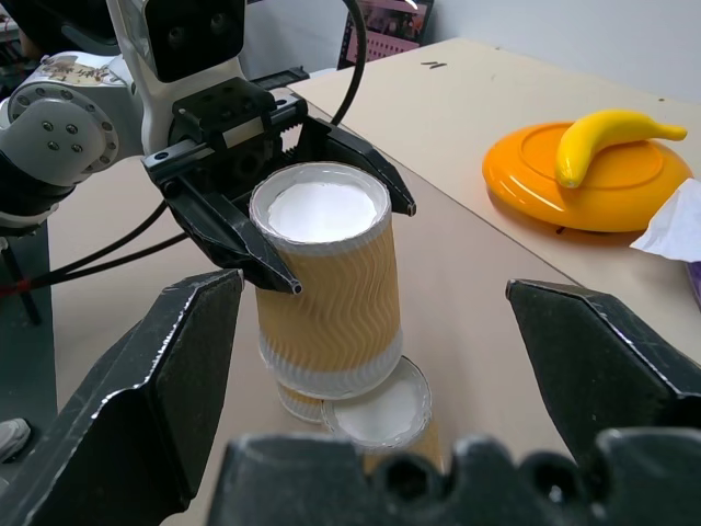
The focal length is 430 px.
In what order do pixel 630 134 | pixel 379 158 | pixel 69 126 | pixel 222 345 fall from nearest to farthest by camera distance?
1. pixel 222 345
2. pixel 379 158
3. pixel 69 126
4. pixel 630 134

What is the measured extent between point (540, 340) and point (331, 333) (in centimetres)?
10.1

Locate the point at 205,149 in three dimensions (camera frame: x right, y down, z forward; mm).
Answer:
(-59, -46, 182)

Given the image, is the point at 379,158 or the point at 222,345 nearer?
the point at 222,345

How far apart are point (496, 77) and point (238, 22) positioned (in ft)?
2.130

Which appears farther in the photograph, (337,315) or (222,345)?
(337,315)

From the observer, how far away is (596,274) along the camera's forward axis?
0.359 m

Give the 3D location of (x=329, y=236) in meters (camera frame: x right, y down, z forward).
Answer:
(-0.006, -0.009, 0.159)

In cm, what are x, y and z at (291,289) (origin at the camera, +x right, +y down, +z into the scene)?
(-1.8, 1.0, 14.9)

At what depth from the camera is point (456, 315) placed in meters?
0.338

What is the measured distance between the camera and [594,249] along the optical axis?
0.383 metres

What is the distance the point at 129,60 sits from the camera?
17.9cm

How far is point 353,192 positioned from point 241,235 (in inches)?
2.02

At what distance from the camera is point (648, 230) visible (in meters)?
0.337

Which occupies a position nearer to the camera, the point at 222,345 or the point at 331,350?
the point at 222,345

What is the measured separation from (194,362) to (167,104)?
159 mm

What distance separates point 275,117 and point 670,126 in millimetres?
411

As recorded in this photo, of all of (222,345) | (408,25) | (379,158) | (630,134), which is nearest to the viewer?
(222,345)

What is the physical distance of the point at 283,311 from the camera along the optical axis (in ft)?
0.580

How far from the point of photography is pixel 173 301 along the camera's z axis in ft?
0.242

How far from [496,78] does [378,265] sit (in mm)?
659

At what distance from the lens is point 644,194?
0.369m

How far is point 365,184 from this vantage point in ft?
0.588
